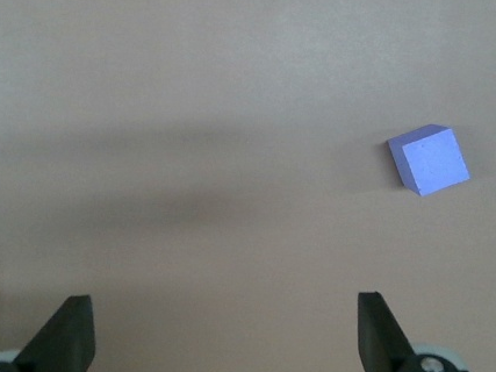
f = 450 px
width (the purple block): 8 centimeters
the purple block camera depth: 49 centimeters
